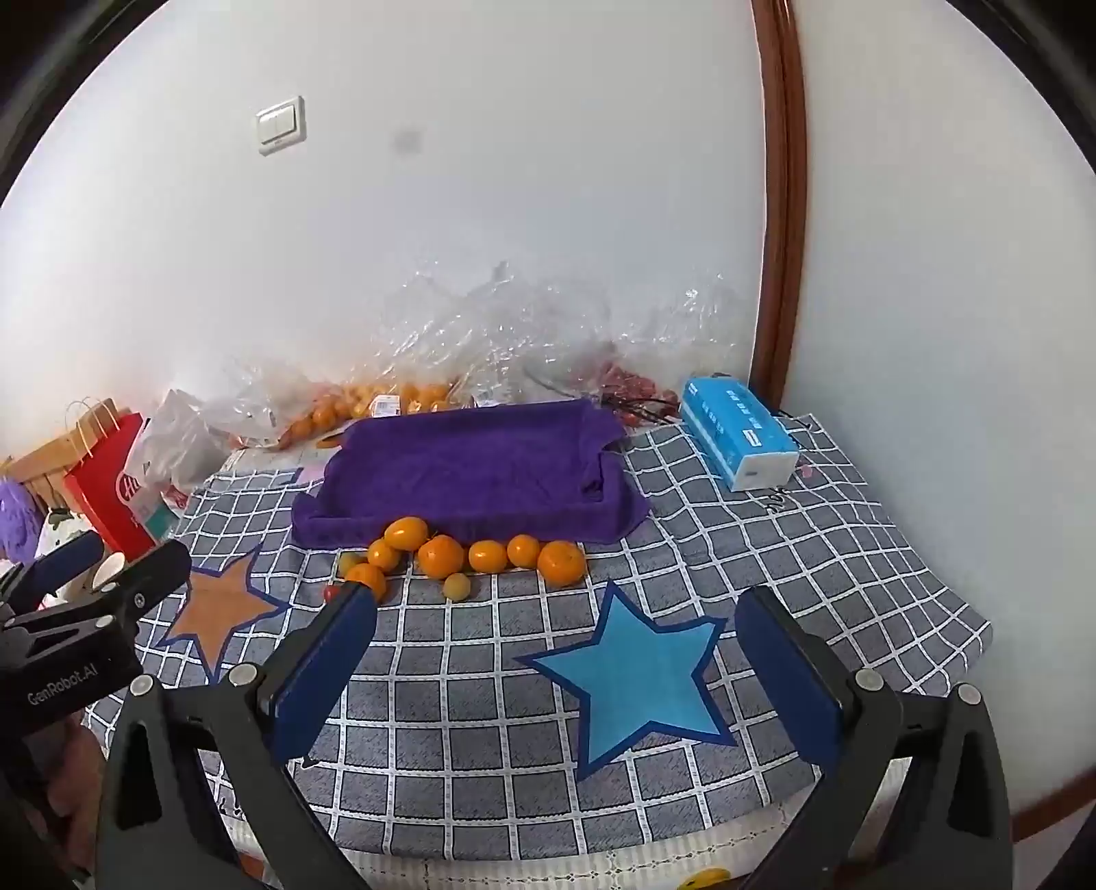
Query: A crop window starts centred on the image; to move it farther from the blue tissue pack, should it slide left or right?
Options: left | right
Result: left
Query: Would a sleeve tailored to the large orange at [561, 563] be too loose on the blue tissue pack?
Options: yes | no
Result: no
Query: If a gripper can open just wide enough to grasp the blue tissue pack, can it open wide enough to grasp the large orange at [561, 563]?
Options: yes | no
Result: yes
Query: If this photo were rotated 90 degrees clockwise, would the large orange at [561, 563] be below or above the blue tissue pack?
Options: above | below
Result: above
